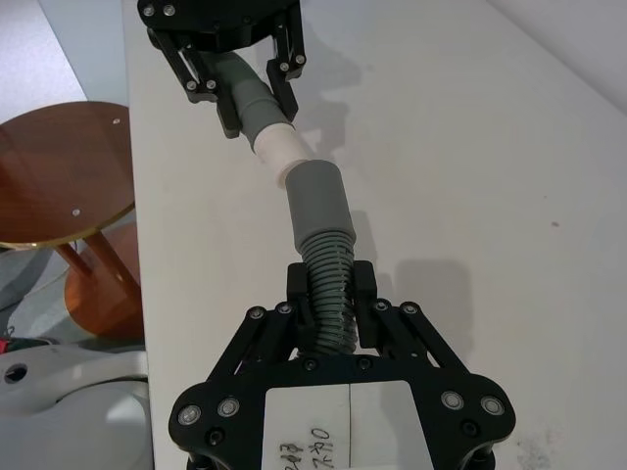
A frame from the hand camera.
Q1. Depth estimate for the point at x=298, y=55, please.
A1. 8.0 inches, roughly.

Q2. Depth estimate for the round wooden stool at x=59, y=176, please.
A2. 24.2 inches, roughly.

Q3. Depth estimate for the point at x=561, y=376, please.
A3. 8.8 inches, roughly.

Q4. Depth estimate for the point at x=595, y=190, please.
A4. 11.2 inches, roughly.

Q5. Depth estimate for the point at x=547, y=443, please.
A5. 8.2 inches, roughly.

